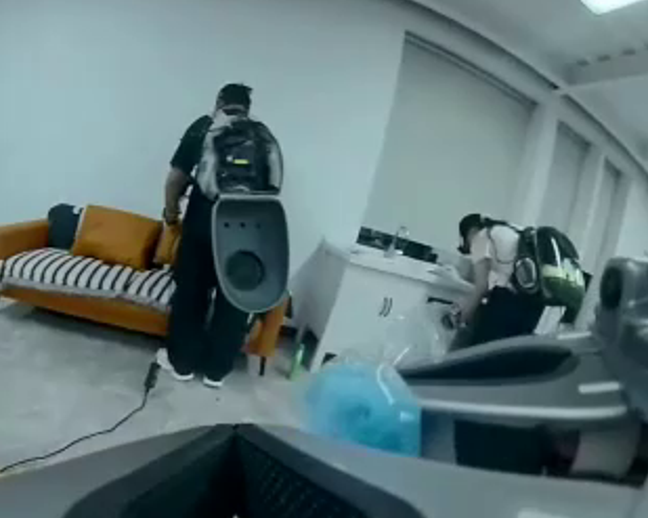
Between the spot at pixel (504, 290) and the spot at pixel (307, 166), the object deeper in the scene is the spot at pixel (307, 166).
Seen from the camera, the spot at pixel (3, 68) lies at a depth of 4.1 ft.
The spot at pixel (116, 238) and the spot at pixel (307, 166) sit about 4.2 ft from each other.
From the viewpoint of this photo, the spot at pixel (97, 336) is 4.5 ft away.
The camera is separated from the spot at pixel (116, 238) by 5.1 ft.
